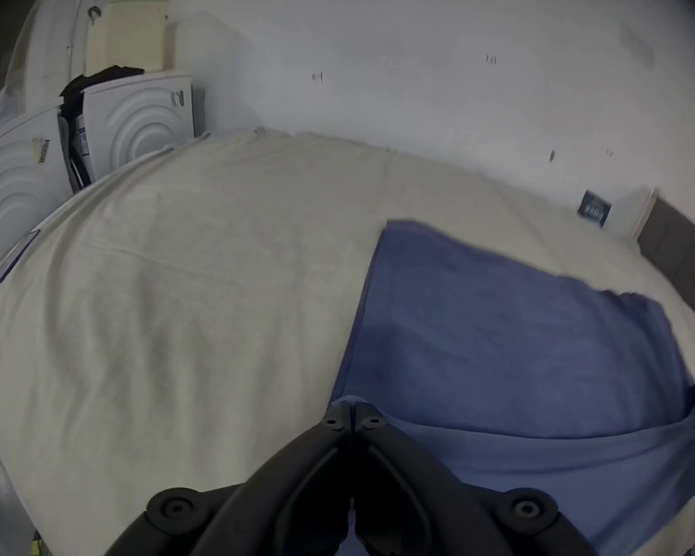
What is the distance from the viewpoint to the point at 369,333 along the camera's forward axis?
17.7 cm

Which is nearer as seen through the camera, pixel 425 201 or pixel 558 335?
pixel 558 335

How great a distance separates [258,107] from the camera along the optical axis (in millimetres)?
946

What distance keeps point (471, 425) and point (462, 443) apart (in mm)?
15

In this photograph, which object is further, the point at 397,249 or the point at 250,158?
the point at 250,158

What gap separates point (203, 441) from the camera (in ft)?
0.348

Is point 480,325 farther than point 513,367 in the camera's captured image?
Yes

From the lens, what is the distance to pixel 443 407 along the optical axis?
138 mm

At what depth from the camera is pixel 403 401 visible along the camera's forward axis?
0.458 ft

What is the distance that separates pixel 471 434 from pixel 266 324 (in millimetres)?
159

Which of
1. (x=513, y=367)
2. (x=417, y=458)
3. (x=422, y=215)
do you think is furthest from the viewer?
(x=422, y=215)

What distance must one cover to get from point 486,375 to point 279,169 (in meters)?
0.470

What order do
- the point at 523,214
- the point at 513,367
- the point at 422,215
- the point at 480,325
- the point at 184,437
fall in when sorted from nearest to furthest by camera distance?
the point at 184,437, the point at 513,367, the point at 480,325, the point at 422,215, the point at 523,214

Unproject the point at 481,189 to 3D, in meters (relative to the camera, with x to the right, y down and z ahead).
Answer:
(0.336, -0.228, 0.557)

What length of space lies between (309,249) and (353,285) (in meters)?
0.065

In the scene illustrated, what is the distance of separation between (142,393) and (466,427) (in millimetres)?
214

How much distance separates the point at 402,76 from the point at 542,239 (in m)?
0.788

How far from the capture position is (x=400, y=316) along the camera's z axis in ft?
0.628

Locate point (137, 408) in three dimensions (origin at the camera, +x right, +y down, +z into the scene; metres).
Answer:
(-0.136, 0.081, 0.109)

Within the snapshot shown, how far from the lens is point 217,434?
11.1 cm

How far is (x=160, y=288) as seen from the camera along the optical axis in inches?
7.41

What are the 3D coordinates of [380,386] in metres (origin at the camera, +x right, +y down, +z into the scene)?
(0.021, 0.067, 0.146)

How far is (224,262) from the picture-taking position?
0.224 m
